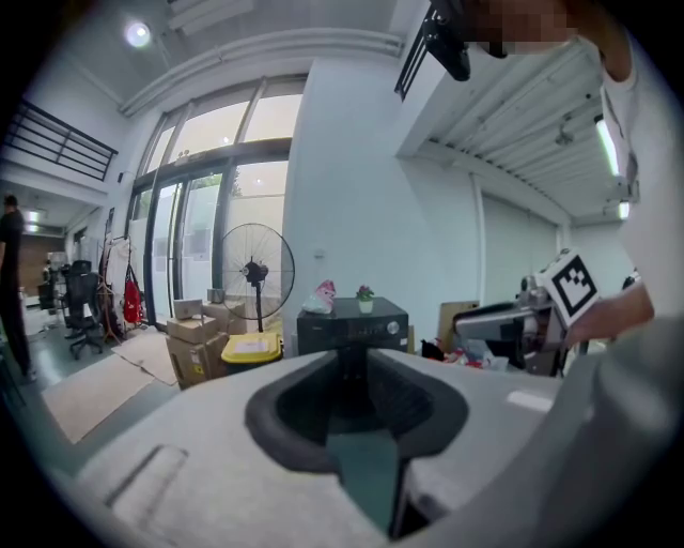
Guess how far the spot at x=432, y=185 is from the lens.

Roughly 5.2 feet.

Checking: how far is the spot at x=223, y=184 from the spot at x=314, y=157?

Roughly 4.1 feet.

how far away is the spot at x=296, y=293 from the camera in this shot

Roughly 4.9 feet.

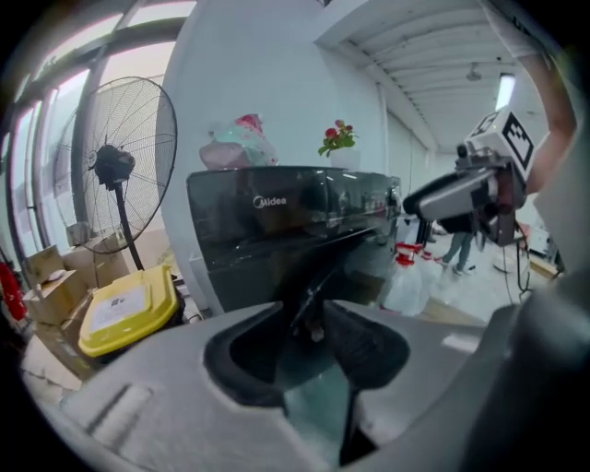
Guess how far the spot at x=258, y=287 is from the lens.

Roughly 0.7 feet.

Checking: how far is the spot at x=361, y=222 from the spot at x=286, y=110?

Roughly 3.4 feet.

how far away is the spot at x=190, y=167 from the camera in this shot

Roughly 2.1 feet.

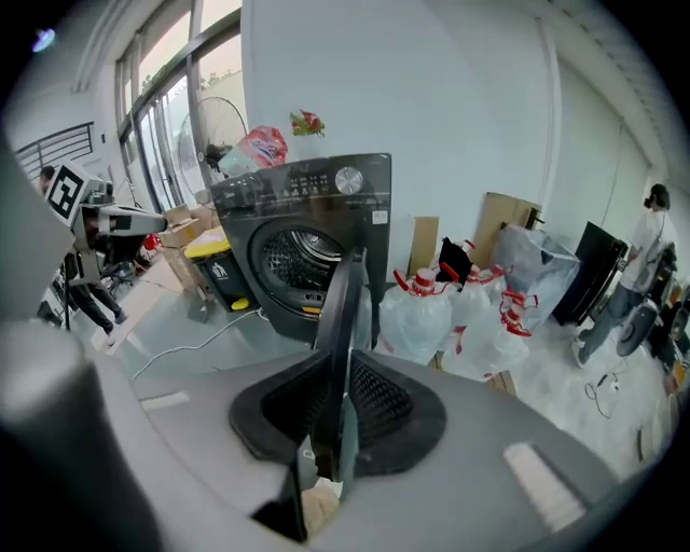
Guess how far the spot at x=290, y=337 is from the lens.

Roughly 2.9 feet.

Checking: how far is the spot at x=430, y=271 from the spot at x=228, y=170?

Roughly 2.5 feet.

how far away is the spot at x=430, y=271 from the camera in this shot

Roughly 1.6 feet.

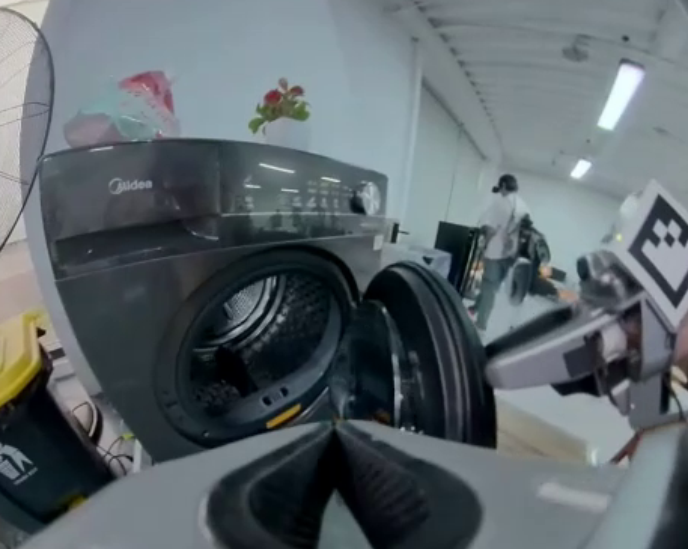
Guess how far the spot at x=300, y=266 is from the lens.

Roughly 1.3 feet.

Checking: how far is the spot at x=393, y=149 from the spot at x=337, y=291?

Roughly 5.5 feet.

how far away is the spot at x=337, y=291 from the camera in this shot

Roughly 1.6 feet.

